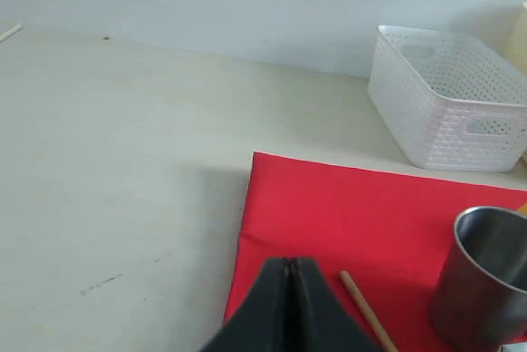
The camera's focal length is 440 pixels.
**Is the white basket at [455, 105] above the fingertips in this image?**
Yes.

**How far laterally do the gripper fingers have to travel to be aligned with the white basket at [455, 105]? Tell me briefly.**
16.2 cm right, approximately.

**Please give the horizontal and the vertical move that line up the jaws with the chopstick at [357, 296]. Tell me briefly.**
Roughly 4.9 cm right and 12.8 cm down.

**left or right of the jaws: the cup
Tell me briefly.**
The answer is right.

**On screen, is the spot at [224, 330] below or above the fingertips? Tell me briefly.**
In the picture, the spot at [224, 330] is below the fingertips.

